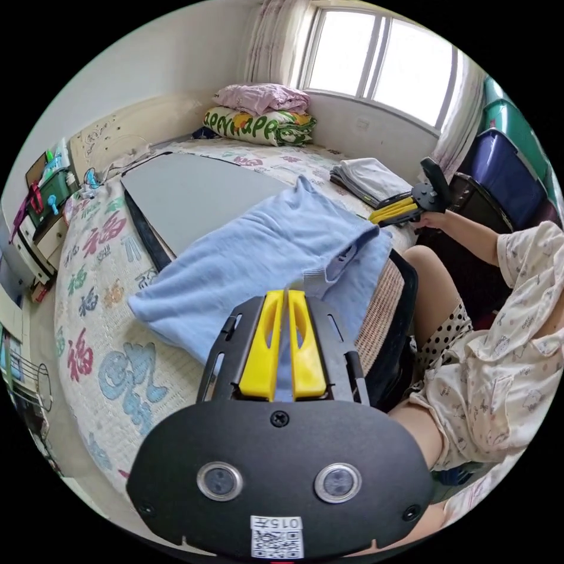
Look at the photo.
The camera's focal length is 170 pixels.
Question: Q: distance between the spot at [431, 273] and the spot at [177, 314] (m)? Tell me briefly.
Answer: Taking depth into account, the spot at [431, 273] and the spot at [177, 314] are 1.07m apart.

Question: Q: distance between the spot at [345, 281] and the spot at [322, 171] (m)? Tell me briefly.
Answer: Taking depth into account, the spot at [345, 281] and the spot at [322, 171] are 1.24m apart.

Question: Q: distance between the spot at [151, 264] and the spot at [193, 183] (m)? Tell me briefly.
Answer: Taking depth into account, the spot at [151, 264] and the spot at [193, 183] are 0.67m apart.

